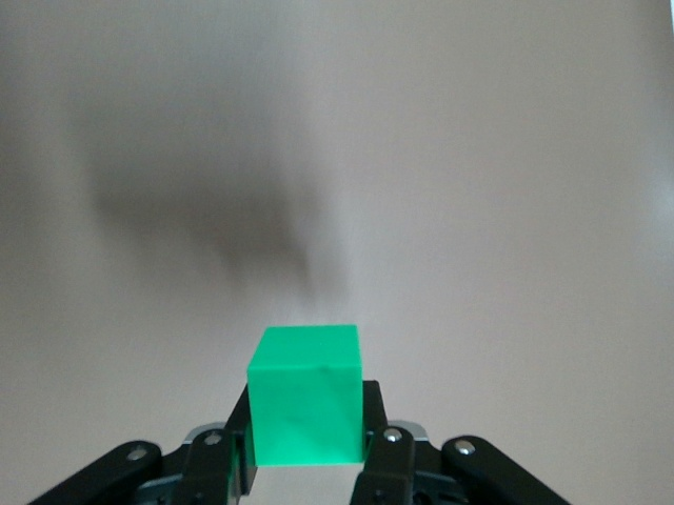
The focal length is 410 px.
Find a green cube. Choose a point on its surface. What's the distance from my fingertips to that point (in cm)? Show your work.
Where the fingertips would meet: at (312, 402), depth ≈ 16.4 cm
Green cube: at (306, 395), depth ≈ 12.1 cm
Ahead = object depth - fingertip depth = 12.1 - 16.4 = -4.3 cm
Right of the fingertips ≈ 0.1 cm
Down from the fingertips ≈ -1.8 cm
Distance = √(ahead² + right² + down²) = √((-4.3)² + 0.1² + (-1.8)²) = 4.7 cm
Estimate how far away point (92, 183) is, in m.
0.233
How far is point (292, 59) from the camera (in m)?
0.246
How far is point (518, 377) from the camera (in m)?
0.285
